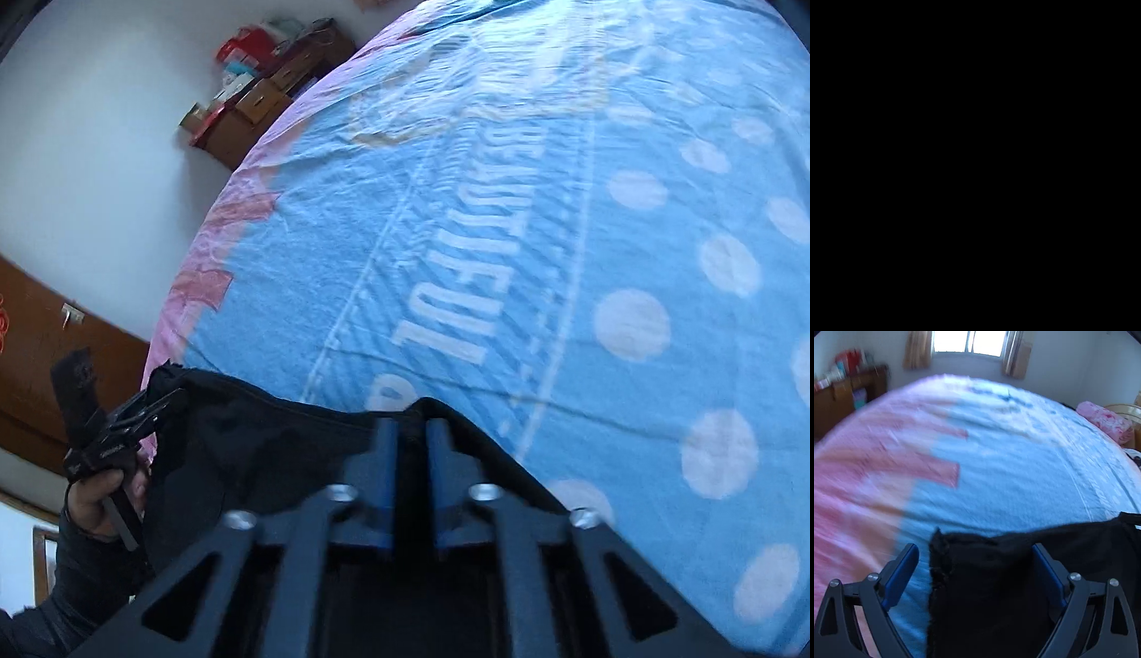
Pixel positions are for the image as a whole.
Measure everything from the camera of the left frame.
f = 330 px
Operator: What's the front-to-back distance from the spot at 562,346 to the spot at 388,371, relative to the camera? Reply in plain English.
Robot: Relative to the spot at 562,346, the spot at 388,371 is further back by 39 millimetres.
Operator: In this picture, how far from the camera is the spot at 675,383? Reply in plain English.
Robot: The distance from the camera to the spot at 675,383 is 81 millimetres.
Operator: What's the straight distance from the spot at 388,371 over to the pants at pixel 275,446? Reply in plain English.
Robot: The vector from the spot at 388,371 to the pants at pixel 275,446 has a length of 75 millimetres.
